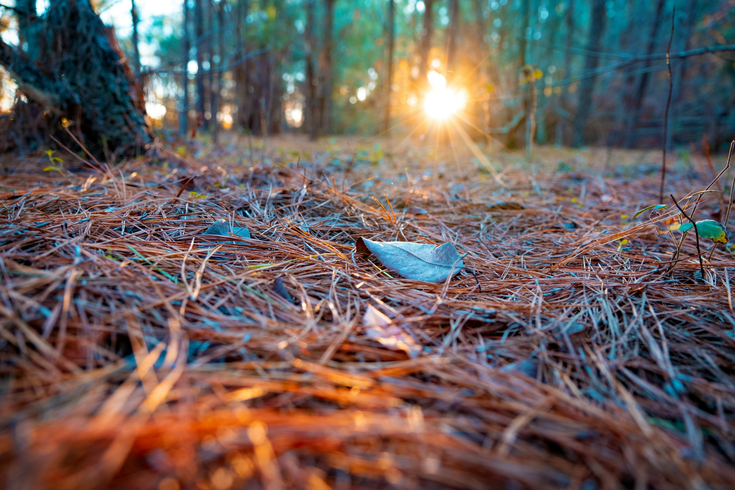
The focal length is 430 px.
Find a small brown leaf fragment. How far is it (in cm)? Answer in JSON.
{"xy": [388, 333], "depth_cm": 25.1}
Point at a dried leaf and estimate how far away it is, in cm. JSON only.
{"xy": [414, 258], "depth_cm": 34.5}
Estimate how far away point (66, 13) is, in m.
0.65
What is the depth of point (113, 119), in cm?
67.7
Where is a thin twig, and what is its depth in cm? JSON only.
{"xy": [667, 108], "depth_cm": 51.7}
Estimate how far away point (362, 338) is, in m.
0.25
